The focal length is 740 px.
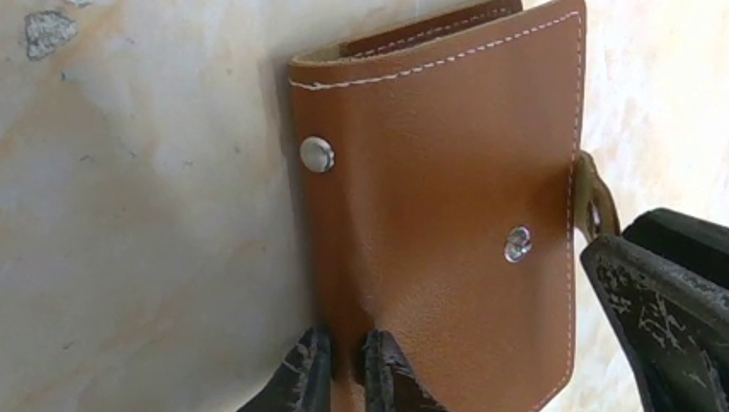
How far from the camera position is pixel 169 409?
12.7cm

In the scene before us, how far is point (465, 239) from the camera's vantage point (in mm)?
159

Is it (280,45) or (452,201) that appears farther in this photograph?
(452,201)

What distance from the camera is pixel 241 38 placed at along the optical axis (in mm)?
124

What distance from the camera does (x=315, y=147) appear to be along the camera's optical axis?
0.132m

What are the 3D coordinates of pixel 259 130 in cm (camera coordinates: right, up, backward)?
(-1.9, 1.3, -13.0)

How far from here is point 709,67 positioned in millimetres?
287

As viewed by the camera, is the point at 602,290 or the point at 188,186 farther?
the point at 602,290

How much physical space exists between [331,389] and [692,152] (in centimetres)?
20.5

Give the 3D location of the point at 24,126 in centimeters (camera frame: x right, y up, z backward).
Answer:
(-4.6, 1.1, -9.9)

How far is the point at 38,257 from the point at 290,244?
0.162 ft

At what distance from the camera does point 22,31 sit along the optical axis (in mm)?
97

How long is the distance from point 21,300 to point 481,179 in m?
0.094

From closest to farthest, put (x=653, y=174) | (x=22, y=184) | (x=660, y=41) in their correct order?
(x=22, y=184)
(x=660, y=41)
(x=653, y=174)

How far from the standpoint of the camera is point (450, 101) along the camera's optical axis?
0.477 ft

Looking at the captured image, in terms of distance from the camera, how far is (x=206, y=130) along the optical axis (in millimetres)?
122

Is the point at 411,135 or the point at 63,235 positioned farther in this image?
the point at 411,135

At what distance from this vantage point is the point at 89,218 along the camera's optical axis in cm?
10.9

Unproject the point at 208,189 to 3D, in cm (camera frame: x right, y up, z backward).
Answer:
(-2.6, 0.3, -12.4)

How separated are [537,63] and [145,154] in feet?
0.290

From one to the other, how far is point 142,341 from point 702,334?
100mm

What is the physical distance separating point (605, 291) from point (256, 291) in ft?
0.253

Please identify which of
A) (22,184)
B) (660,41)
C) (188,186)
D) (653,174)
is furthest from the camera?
(653,174)
